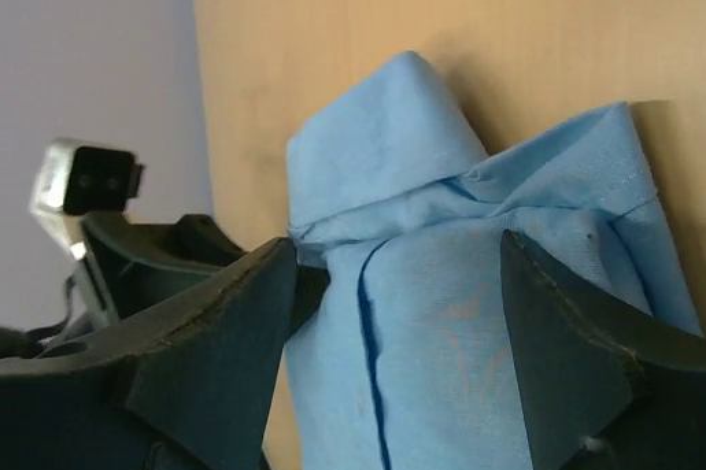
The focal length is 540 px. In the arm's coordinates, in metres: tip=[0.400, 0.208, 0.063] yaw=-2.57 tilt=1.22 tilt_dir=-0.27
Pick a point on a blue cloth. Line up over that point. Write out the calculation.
Blue cloth: at (406, 399)
Spot straight below the gripper: (448, 240)
Offset right in the image ≈ -0.020 m
Offset up in the image ≈ -0.056 m
Image right, in the arm's axes = (cos(yaw), sin(yaw)) = (cos(-2.57), sin(-2.57)) = (-0.841, -0.541)
Image up, in the arm's axes = (-sin(yaw), cos(yaw)) = (0.541, -0.841)
Move = offset right · image right + offset up · image up = -0.020 · (-0.841, -0.541) + (-0.056) · (0.541, -0.841) = (-0.013, 0.058) m
Goal = tip + move = (0.400, 0.208) + (-0.013, 0.058) = (0.387, 0.266) m
Distance to move = √((-0.013)² + 0.058²) = 0.059 m
Lined up already (within 0.02 m)? 0.059 ≥ 0.02, so no
